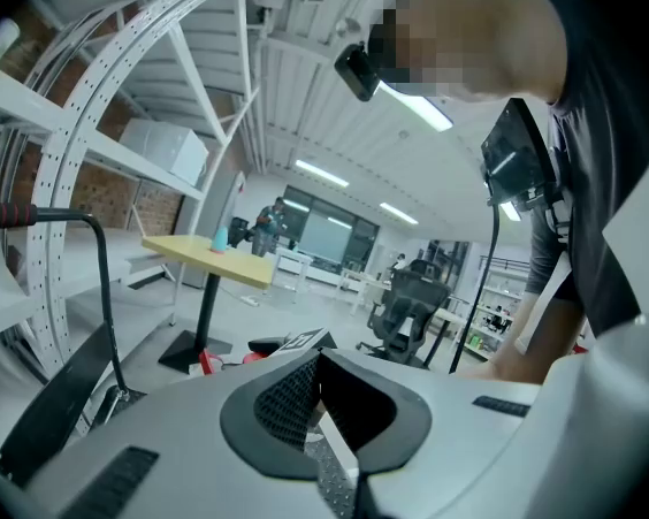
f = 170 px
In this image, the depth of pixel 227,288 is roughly 2.27 metres.
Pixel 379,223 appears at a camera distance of 5.31 metres.
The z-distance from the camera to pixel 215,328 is 1.29 metres.
